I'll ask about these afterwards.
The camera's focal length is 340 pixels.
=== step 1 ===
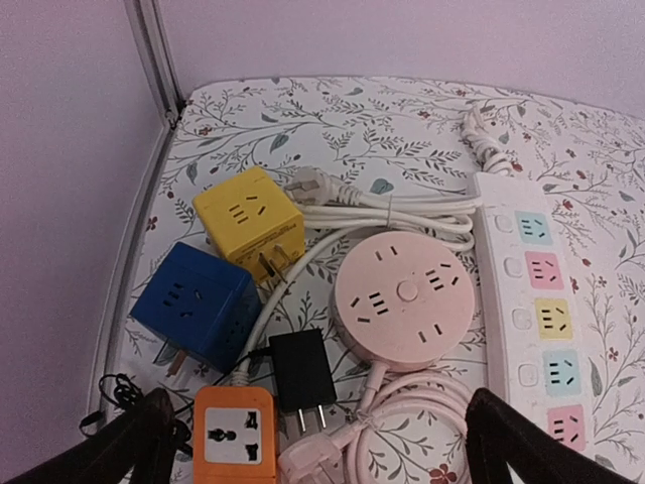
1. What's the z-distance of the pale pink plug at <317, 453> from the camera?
I'd say 16.7 centimetres.
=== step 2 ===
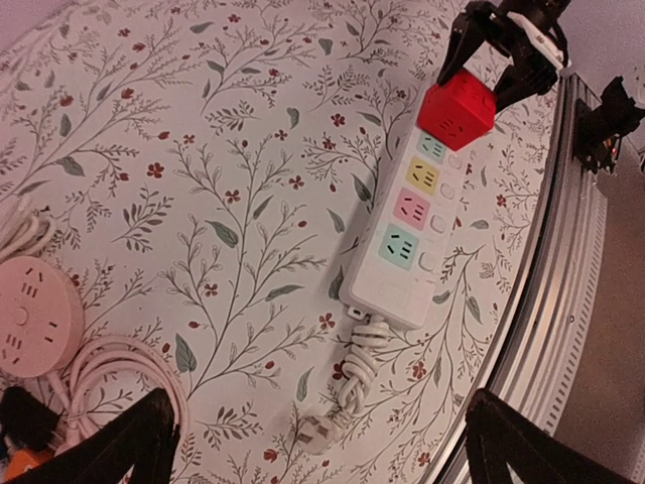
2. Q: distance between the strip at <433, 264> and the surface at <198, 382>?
It's about 23.1 centimetres.
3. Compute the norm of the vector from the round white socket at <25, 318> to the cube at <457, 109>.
The distance is about 42.6 centimetres.
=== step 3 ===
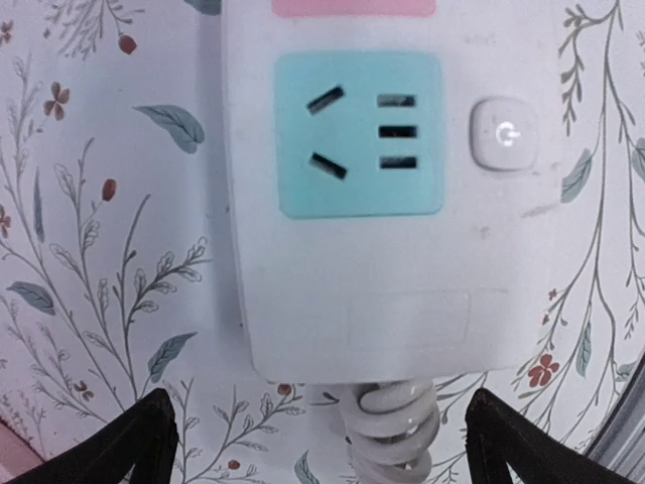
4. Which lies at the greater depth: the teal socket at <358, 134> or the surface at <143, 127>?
Farther: the surface at <143, 127>
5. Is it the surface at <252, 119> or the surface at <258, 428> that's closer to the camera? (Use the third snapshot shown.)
It's the surface at <252, 119>.
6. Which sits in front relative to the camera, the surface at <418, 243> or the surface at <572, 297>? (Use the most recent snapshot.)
The surface at <418, 243> is nearer.
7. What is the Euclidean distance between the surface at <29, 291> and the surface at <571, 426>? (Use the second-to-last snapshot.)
Approximately 62.4 centimetres.
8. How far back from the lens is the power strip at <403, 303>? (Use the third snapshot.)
It's about 7.4 centimetres away.
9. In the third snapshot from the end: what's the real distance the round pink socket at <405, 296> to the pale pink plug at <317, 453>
11.5 centimetres
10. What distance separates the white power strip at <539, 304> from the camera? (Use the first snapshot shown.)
Somewhere near 22.1 centimetres.
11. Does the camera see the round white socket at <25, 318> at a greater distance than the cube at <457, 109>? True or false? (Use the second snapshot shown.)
false
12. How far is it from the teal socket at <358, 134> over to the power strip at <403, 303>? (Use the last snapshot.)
I'd say 3.7 centimetres.
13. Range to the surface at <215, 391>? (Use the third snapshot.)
12.0 centimetres.
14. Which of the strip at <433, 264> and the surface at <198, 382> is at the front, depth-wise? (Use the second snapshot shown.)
The surface at <198, 382>.
